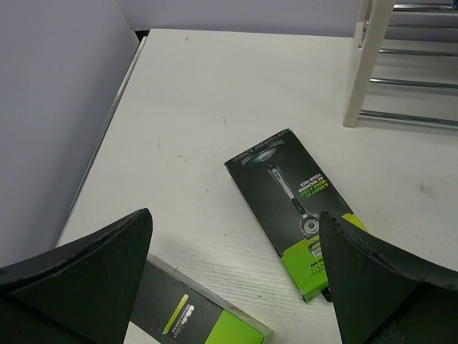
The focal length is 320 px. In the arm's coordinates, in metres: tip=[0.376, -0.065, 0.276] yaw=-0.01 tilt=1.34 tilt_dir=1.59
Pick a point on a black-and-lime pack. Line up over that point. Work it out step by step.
Black-and-lime pack: at (286, 191)
Going straight down, the gripper lands at: (269, 286)
Error right in the image ≈ 0.025 m
Error up in the image ≈ 0.099 m
Image right, in the arm's axes = (cos(yaw), sin(yaw)) = (cos(-0.01), sin(-0.01)) = (1.000, -0.010)
Image up, in the arm's axes = (-sin(yaw), cos(yaw)) = (0.010, 1.000)
Move = error right × image right + error up × image up = 0.025 × (1.000, -0.010) + 0.099 × (0.010, 1.000) = (0.026, 0.099) m
New position = tip + move = (0.376, -0.065) + (0.026, 0.099) = (0.402, 0.034) m
Distance to move = √(0.026² + 0.099²) = 0.102 m
Lined up already (within 0.02 m)? 0.102 ≥ 0.02, so no
